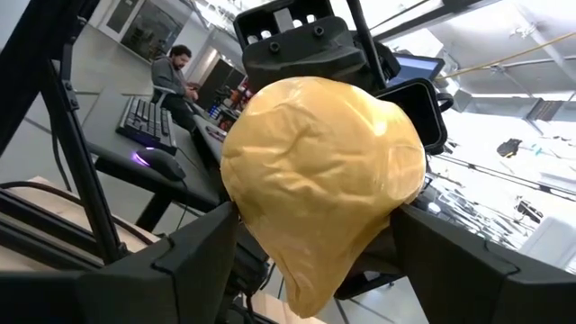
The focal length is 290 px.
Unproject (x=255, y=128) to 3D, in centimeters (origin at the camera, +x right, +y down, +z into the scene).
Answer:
(-1.0, -1.1, 9.1)

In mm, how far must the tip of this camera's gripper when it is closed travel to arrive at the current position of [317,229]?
20

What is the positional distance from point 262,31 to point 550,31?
344.0 cm

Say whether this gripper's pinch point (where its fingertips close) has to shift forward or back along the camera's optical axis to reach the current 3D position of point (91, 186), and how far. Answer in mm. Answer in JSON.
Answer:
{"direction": "forward", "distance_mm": 263}

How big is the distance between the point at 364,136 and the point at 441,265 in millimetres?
41

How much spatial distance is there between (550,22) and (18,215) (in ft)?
11.513

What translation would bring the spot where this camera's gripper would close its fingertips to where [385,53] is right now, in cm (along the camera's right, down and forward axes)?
(7.0, -10.9, 13.2)

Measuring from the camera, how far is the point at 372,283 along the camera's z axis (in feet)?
0.591

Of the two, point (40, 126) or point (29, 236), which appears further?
point (40, 126)

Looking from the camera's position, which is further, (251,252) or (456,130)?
(456,130)

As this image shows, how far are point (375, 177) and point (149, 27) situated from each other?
5.493 metres

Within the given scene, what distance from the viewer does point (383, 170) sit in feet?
0.291

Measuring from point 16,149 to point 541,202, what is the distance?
5.632 metres

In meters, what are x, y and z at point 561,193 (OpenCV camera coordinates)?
(3.375, 0.365, 3.590)

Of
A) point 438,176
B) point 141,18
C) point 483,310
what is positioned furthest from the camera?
point 438,176

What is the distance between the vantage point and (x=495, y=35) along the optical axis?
2.910 metres

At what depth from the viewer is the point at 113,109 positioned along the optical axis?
0.880 meters

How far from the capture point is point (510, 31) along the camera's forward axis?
2728 millimetres

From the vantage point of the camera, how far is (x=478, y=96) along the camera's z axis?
4132 mm

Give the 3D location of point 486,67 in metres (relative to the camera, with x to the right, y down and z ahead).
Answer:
(2.340, -1.126, 3.423)

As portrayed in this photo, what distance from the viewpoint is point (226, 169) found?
0.097 meters

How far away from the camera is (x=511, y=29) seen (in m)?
2.711

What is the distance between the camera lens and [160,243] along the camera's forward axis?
0.232ft

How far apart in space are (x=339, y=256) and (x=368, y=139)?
3.9cm

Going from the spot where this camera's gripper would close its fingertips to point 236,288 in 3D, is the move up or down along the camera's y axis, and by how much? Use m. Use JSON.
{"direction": "down", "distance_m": 0.167}

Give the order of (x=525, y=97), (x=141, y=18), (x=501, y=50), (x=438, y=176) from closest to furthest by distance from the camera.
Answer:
(x=501, y=50)
(x=525, y=97)
(x=141, y=18)
(x=438, y=176)
